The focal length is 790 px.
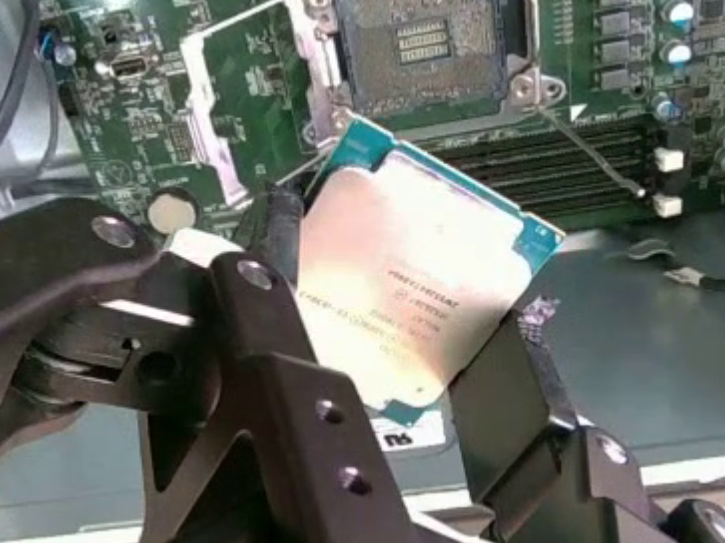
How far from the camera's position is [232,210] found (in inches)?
13.36

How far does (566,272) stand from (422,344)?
0.621ft

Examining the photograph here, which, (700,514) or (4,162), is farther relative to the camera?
(4,162)

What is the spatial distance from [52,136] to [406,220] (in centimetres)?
24.1

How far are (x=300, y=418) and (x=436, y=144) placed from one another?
0.254m

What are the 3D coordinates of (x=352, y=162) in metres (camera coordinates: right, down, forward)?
(-0.002, -0.019, 0.138)

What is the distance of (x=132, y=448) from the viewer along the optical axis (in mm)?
266

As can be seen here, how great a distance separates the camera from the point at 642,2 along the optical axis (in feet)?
0.974

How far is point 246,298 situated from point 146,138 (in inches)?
9.36

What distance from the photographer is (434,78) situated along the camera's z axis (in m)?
0.309

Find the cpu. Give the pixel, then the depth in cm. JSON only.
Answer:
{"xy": [422, 270], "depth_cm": 14.6}

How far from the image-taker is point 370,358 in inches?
6.09

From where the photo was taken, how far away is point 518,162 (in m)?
0.328

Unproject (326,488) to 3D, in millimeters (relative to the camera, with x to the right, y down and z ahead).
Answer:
(-3, 21, 74)

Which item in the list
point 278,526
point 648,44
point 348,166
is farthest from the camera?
point 648,44

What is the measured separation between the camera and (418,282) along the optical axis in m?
0.147

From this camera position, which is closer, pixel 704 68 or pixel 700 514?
pixel 700 514

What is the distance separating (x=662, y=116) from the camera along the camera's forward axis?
312 mm
